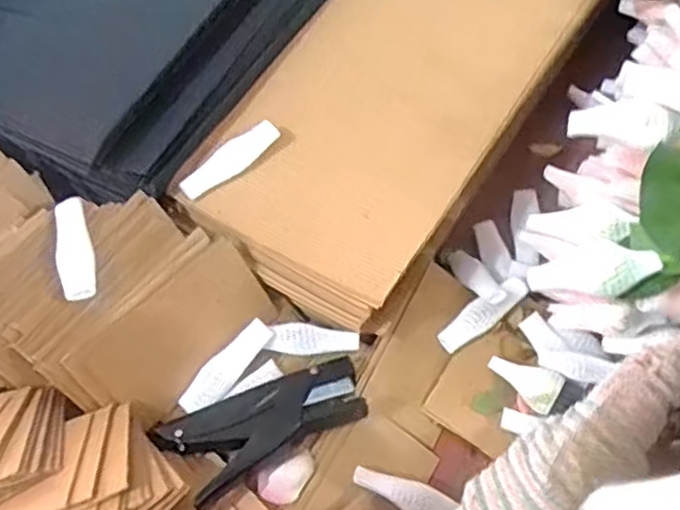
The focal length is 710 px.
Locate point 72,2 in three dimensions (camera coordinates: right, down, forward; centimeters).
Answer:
(-24.7, -23.3, 65.7)

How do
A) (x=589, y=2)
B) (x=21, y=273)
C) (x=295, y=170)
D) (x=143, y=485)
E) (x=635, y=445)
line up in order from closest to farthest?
(x=635, y=445) → (x=143, y=485) → (x=21, y=273) → (x=295, y=170) → (x=589, y=2)

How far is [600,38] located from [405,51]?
0.260 metres

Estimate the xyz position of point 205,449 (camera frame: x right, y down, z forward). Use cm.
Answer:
(-10.1, 14.6, 53.5)

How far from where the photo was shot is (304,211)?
0.591m

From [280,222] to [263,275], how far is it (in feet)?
0.149

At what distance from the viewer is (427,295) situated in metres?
0.611

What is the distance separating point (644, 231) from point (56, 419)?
436 mm

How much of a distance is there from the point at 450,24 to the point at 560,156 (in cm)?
17.7

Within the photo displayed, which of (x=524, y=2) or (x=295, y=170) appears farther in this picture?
(x=524, y=2)

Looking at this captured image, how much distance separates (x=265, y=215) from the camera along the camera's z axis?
58.3cm

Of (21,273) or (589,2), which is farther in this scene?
(589,2)

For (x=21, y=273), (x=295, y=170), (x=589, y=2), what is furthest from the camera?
(x=589, y=2)

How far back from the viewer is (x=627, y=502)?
0.668ft

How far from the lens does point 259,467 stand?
519 mm

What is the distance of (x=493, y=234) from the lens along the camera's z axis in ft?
2.142

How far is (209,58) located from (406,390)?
0.326 meters

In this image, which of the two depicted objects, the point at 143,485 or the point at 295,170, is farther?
the point at 295,170

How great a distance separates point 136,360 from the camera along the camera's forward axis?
539mm

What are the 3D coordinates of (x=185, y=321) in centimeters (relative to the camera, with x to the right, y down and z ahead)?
(-12.0, 5.1, 55.1)

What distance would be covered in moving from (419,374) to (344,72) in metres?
0.271

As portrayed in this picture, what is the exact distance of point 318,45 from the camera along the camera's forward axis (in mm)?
643

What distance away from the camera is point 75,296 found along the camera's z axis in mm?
510
